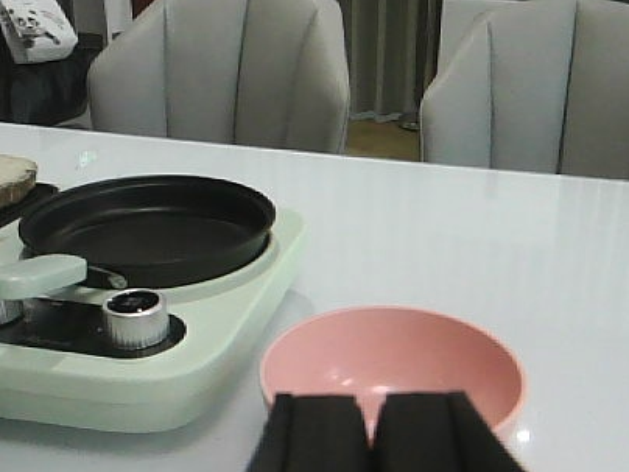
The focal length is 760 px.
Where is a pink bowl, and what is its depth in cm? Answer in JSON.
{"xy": [369, 354], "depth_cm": 43.5}
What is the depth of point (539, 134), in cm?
130.7
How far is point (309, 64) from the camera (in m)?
1.309
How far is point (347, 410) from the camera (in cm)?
10.9
